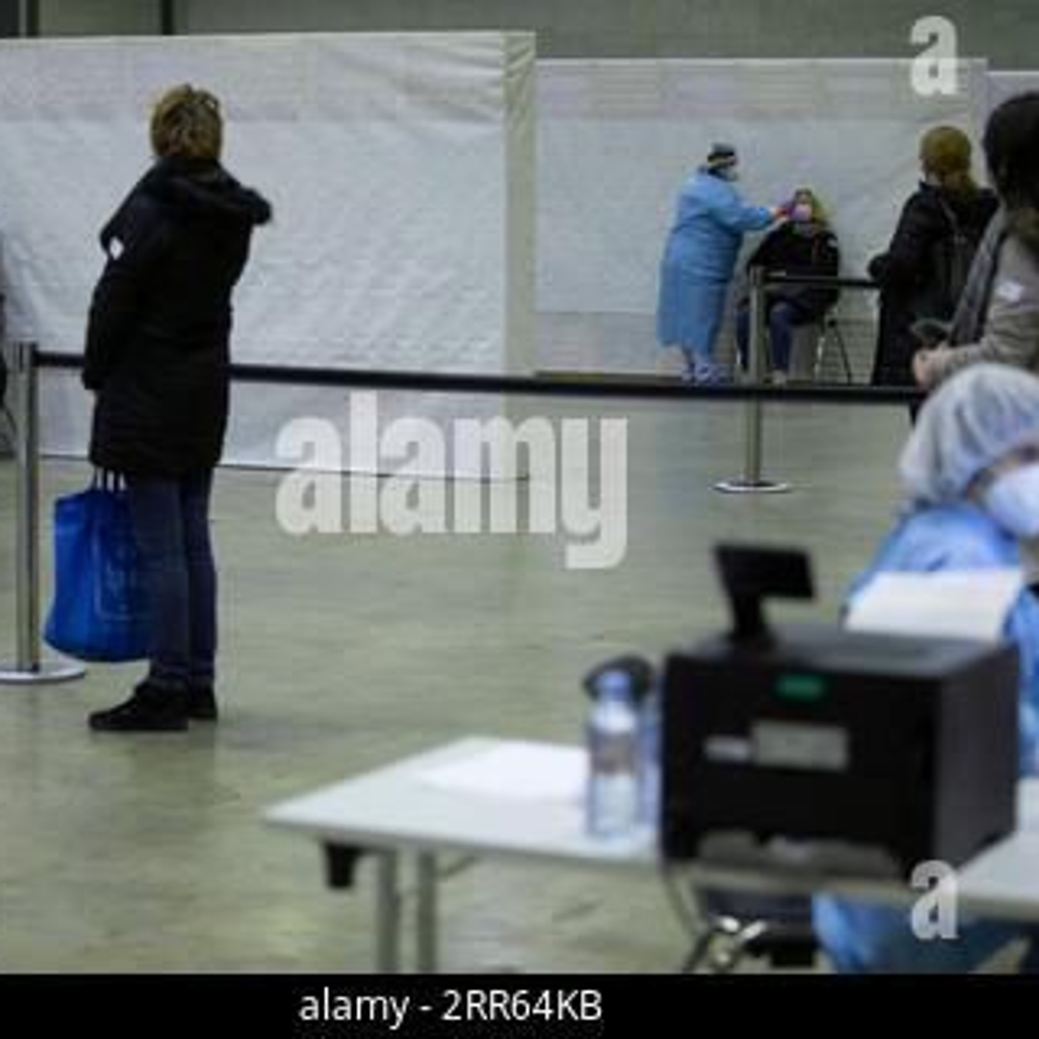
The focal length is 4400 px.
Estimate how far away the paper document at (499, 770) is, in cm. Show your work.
Edges: (417, 765), (585, 782)
True size ≈ 22.5 cm
Size in pixels = √((585 − 417)² + (782 − 765)²) = 169 px
Depth = focal length × true size ÷ size in pixels = 4400 × 22.5 ÷ 169 = 585.8 cm
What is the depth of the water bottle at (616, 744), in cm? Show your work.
Edges: (614, 669), (612, 840)
True size ≈ 21.0 cm
Size in pixels = √((614 − 612)² + (840 − 669)²) = 171 px
Depth = focal length × true size ÷ size in pixels = 4400 × 21.0 ÷ 171 = 540.4 cm
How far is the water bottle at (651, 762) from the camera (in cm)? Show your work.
Edges: (654, 680), (652, 830)
True size ≈ 18.8 cm
Size in pixels = √((654 − 652)² + (830 − 680)²) = 150 px
Depth = focal length × true size ÷ size in pixels = 4400 × 18.8 ÷ 150 = 551.5 cm
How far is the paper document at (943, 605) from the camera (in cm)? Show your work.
Edges: (848, 605), (1013, 605)
True size ≈ 22.5 cm
Size in pixels = 1013 − 848 = 165 px
Depth = focal length × true size ÷ size in pixels = 4400 × 22.5 ÷ 165 = 600.0 cm
